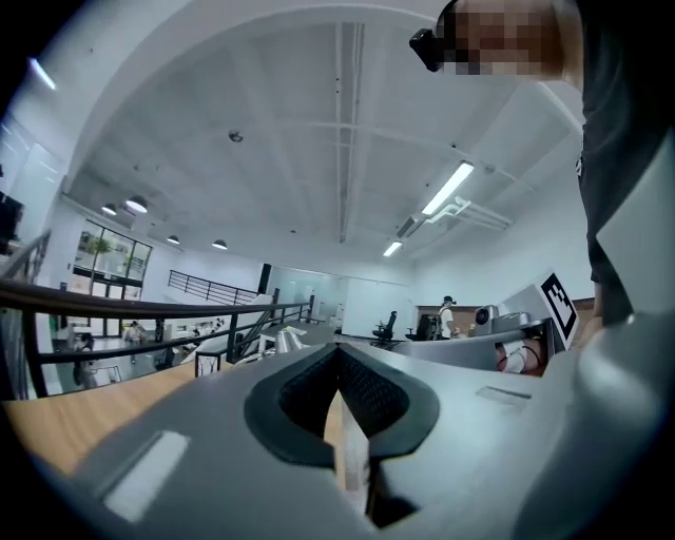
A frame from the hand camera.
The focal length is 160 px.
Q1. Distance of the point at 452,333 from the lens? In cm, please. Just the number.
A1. 295.8

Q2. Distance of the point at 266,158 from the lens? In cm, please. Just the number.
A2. 255.6

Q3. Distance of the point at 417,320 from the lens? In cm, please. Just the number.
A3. 500.2

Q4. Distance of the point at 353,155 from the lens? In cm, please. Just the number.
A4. 218.5

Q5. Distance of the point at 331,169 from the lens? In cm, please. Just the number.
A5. 273.0

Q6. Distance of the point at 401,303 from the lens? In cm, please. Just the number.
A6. 527.7

